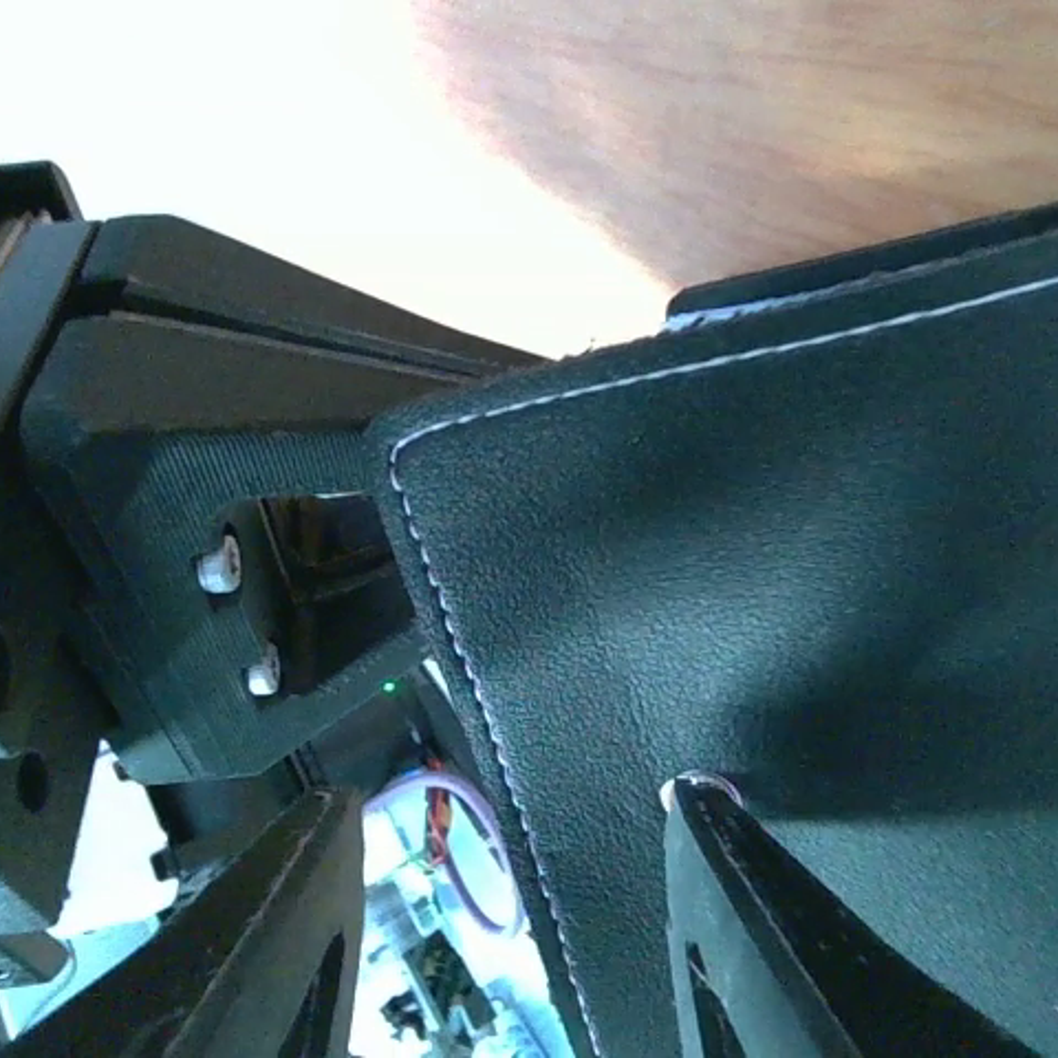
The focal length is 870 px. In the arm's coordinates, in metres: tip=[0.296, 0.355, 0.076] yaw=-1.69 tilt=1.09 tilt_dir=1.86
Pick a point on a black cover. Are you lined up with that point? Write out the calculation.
Black cover: pixel (856, 541)
Spot straight below the gripper: (588, 790)
Error right in the image ≈ 0.003 m
Error up in the image ≈ 0.032 m
Image right, in the arm's axes = (cos(yaw), sin(yaw)) = (cos(-1.69), sin(-1.69)) = (-0.119, -0.993)
Image up, in the arm's axes = (-sin(yaw), cos(yaw)) = (0.993, -0.119)
Move = error right × image right + error up × image up = 0.003 × (-0.119, -0.993) + 0.032 × (0.993, -0.119) = (0.031, -0.007) m
Goal = tip + move = (0.296, 0.355) + (0.031, -0.007) = (0.327, 0.348) m
Distance to move = √(0.031² + (-0.007)²) = 0.032 m
Lined up (within 0.02 m)? 0.032 ≥ 0.02, so no
